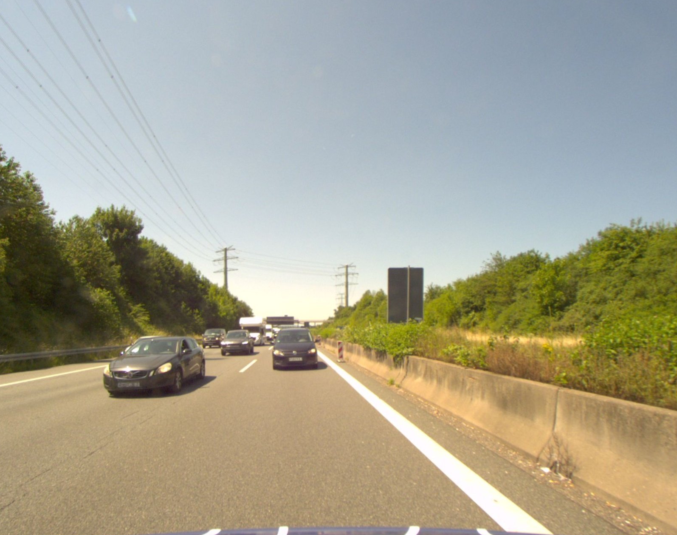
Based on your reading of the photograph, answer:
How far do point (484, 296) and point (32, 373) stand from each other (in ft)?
184

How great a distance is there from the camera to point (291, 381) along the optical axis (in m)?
11.8

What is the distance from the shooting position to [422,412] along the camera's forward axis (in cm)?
743

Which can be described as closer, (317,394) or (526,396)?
(526,396)

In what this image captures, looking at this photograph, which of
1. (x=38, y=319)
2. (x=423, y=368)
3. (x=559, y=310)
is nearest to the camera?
(x=423, y=368)

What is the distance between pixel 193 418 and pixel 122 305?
1575 inches

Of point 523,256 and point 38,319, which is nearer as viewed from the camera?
point 38,319

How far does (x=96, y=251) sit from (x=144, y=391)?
118ft

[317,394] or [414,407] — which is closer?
[414,407]

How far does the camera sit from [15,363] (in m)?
15.4

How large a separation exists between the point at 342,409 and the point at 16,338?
23.7 metres

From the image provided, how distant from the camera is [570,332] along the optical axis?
123ft

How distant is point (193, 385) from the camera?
11.1m

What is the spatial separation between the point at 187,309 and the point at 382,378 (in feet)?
193

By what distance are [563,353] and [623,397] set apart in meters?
1.89

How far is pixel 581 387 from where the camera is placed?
4.35 metres

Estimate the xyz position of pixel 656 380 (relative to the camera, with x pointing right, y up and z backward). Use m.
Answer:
(2.94, -1.10, -3.97)

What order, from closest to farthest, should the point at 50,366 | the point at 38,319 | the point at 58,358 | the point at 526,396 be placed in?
the point at 526,396 → the point at 50,366 → the point at 58,358 → the point at 38,319

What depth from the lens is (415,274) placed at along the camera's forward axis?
14455 mm

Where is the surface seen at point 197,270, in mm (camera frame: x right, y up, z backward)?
(-28229, -478, -74055)

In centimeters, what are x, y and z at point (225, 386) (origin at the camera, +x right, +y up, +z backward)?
(-346, -356, -1092)

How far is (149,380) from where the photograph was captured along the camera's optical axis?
8.24 metres

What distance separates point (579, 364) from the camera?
519 centimetres
